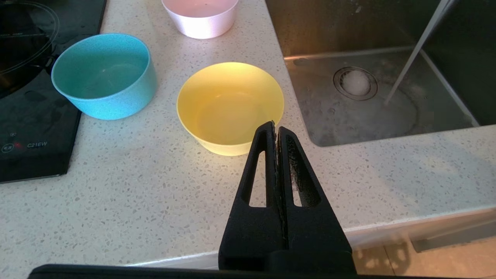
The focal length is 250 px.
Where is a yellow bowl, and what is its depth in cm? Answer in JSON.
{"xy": [231, 106], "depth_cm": 33.2}
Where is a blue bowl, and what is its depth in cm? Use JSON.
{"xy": [104, 75], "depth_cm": 35.7}
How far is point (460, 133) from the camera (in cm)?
31.8
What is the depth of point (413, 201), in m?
0.274
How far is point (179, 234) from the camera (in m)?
0.255
